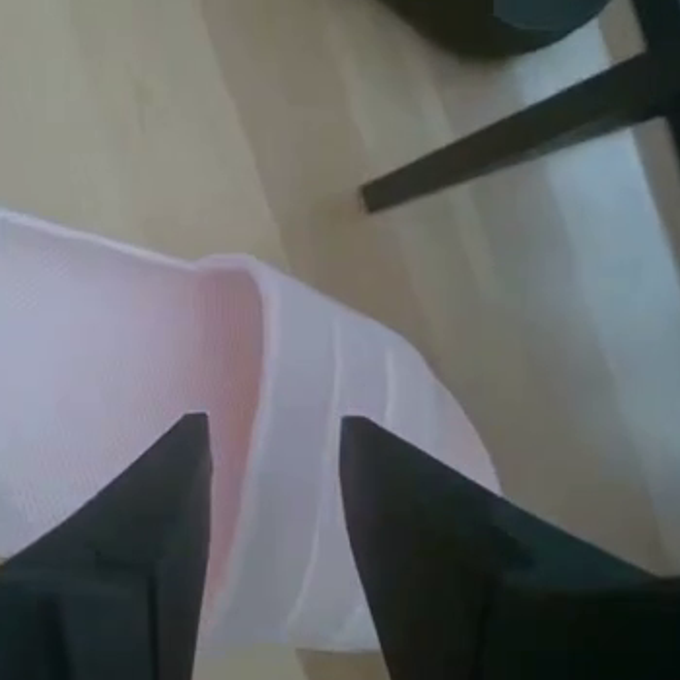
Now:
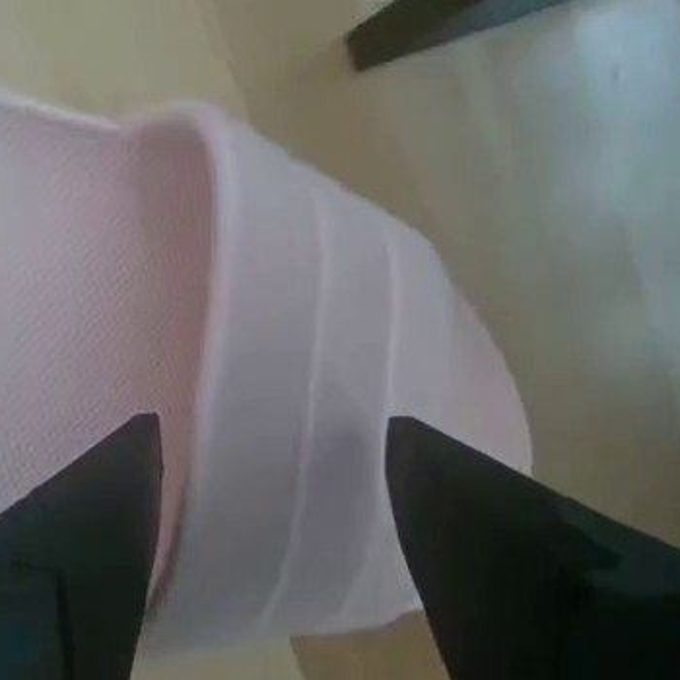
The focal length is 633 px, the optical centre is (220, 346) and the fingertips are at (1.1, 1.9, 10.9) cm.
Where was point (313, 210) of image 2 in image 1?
[332, 332]
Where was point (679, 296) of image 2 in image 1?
[647, 393]
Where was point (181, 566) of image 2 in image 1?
[230, 578]
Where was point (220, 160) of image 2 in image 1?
[270, 304]
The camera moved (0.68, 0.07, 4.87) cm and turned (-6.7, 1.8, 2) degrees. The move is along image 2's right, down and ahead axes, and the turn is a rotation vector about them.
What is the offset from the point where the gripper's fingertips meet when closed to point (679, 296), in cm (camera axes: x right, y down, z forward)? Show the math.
In image 1: (647, 393)
Lens distortion: small
With the camera's turn undone = (647, 393) rotated by (6.7, -1.8, -2) degrees = (619, 304)
Shift in x = 619 − 679 = -60 px
Pixels from centre = 619 − 220 = 399 px
Depth = (focal length × move right − pixels from centre × move ahead) / shift = (633 × 0.68 − 399 × 4.87) / (-60) = (430.44 − 1943.13) / (-60) = -1512.69 / (-60) = 25.2 cm
Right of the camera ≈ 18.5 cm
Down from the camera ≈ -2.0 cm
Offset = (right, down, depth) − fingertips = (18.5, -2.0, 25.2) − (1.1, 1.9, 10.9) = (17.4, -3.9, 14.3) cm
Would the fingertips close on that exact spot? no
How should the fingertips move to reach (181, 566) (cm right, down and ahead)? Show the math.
In image 1: (230, 578)
Lens distortion: small
With the camera's turn undone = (230, 578) rotated by (6.7, -1.8, -2) degrees = (217, 497)
Shift in y = 497 − 566 = -69 px
Pixels from centre = 497 − 346 = 151 px
Depth = (focal length × move down − pixels from centre × move ahead) / shift = (633 × 0.07 − 151 × 4.87) / (-69) = (44.31 − 735.37) / (-69) = -691.06 / (-69) = 10.0 cm
Right of the camera = (x − centre x) × depth / focal length = (181 − 220) × 10.0 / 633 = -0.6 cm
Down from the camera = (y − centre y) × depth / focal length = (566 − 346) × 10.0 / 633 = 3.5 cm
Offset = (right, down, depth) − fingertips = (-0.6, 3.5, 10.0) − (1.1, 1.9, 10.9) = (-1.7, 1.6, -0.9) cm
Would the fingertips close on that exact spot? maybe
